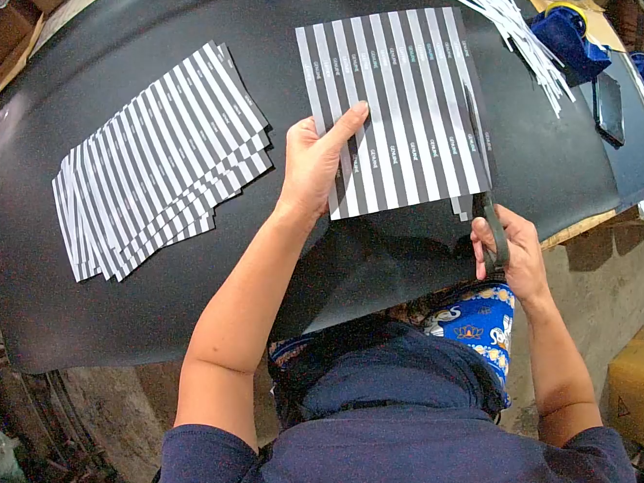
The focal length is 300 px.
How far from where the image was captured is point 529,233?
24.5cm

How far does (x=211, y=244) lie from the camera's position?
0.360 m

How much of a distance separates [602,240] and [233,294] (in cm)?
173.6

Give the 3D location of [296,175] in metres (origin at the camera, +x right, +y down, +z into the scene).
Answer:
(-0.025, -0.059, 0.267)

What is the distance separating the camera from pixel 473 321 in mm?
433

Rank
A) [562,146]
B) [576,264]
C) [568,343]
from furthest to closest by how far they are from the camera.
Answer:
[576,264], [562,146], [568,343]

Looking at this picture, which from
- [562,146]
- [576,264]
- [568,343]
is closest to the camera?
[568,343]

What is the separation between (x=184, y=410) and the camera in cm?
23.8

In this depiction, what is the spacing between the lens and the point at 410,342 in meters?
0.409

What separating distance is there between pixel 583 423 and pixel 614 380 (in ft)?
5.559

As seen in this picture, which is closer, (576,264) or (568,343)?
(568,343)

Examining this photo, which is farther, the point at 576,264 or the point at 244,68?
the point at 576,264

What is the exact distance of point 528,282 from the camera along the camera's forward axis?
0.775 feet

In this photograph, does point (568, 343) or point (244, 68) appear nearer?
point (568, 343)

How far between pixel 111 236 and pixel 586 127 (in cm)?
79.3

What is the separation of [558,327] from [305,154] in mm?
319

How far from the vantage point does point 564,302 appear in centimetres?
106.3

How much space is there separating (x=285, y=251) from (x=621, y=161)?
0.586 metres

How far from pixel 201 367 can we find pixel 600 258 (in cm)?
174.4

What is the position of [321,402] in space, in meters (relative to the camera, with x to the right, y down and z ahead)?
(-0.008, 0.203, 0.338)

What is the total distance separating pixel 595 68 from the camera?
12.43 inches

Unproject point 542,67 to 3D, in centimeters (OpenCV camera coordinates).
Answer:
(35.4, -28.9, 32.7)

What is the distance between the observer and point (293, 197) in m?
0.268
